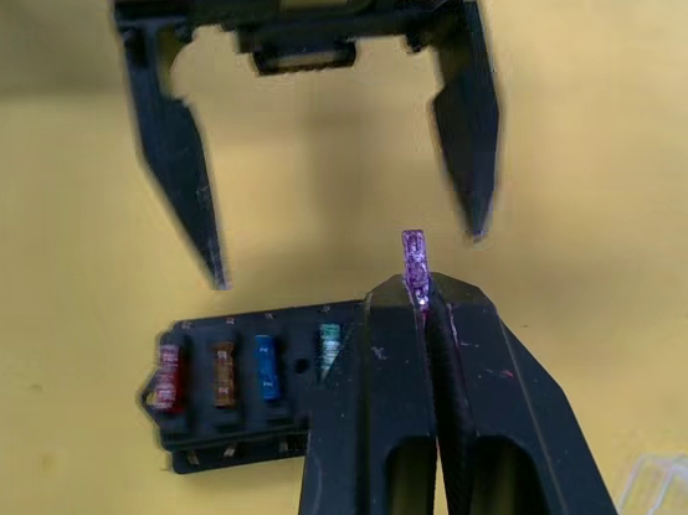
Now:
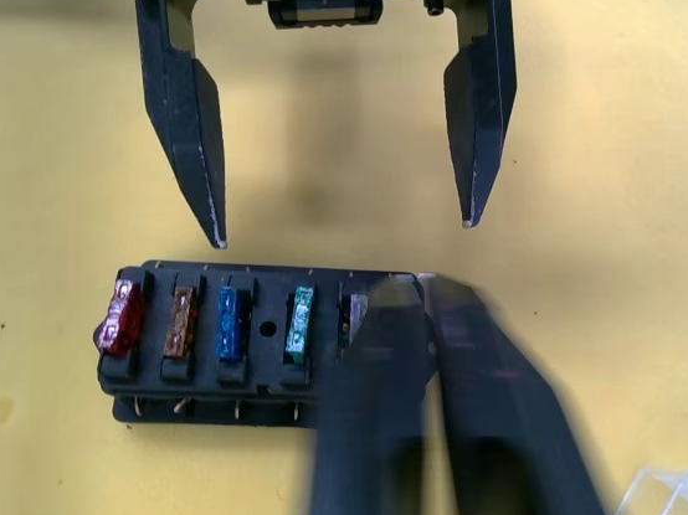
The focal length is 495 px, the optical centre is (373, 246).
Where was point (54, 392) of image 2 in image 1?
[105, 450]
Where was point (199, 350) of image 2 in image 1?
[244, 396]
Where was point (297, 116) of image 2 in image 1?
[297, 169]
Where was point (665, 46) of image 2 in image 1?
[617, 75]
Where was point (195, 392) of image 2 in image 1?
[245, 435]
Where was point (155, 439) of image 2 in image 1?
[204, 483]
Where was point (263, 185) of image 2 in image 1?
[274, 237]
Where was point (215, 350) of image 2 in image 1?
[259, 393]
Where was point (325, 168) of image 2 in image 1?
[329, 215]
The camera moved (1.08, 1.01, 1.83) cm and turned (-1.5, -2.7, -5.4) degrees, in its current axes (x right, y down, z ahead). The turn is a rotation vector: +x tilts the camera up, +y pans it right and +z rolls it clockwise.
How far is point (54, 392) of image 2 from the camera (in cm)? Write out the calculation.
Match in image 1: (105, 450)
Lens distortion: small
With the camera's turn undone = (105, 450) rotated by (1.5, 2.7, 5.4) degrees = (120, 406)
Shift in x = 120 - 54 = 66 px
Pixels from centre = 120 - 373 = -253 px
Depth = (focal length * move right - pixels from centre * move ahead) / shift = (495 * 1.08 - (-253) * 1.83) / 66 = (534.6 - (-462.99)) / 66 = 997.59 / 66 = 15.1 cm
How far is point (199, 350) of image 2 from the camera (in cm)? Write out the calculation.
Match in image 1: (244, 396)
Lens distortion: small
With the camera's turn undone = (244, 396) rotated by (1.5, 2.7, 5.4) degrees = (257, 369)
Shift in x = 257 - 199 = 58 px
Pixels from centre = 257 - 373 = -116 px
Depth = (focal length * move right - pixels from centre * move ahead) / shift = (495 * 1.08 - (-116) * 1.83) / 58 = (534.6 - (-212.28)) / 58 = 746.88 / 58 = 12.9 cm
